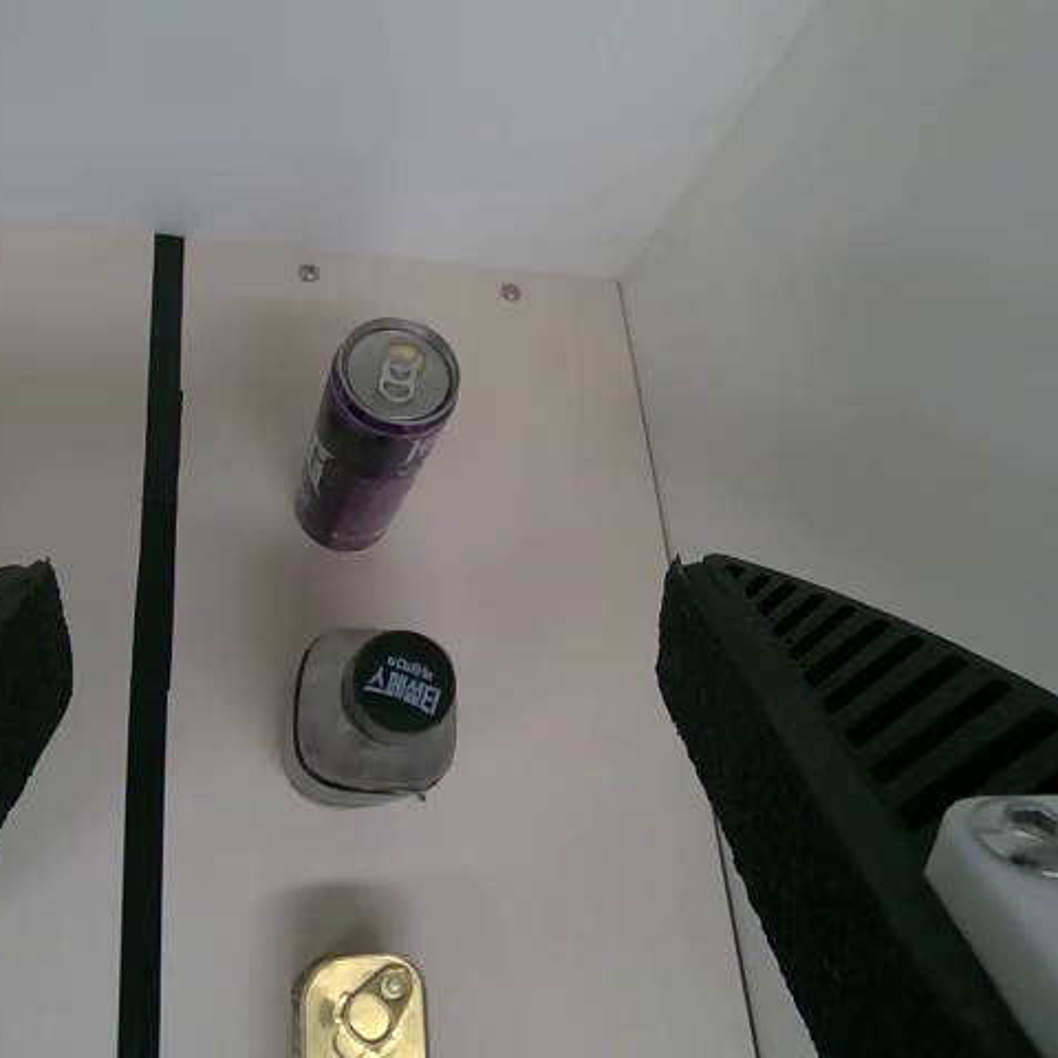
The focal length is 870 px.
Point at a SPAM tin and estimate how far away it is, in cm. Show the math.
Position in the image: (362, 1008)
Endpoints: (294, 1006), (426, 1006)
Span in the image = 426 − 294 = 132 px
Actual span ≈ 5.8 cm
Depth = focal length × actual span / span in the image = 870 × 5.8 / 132 = 38.2 cm
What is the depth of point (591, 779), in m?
0.486
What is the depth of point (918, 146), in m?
0.375
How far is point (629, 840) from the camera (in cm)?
47.7
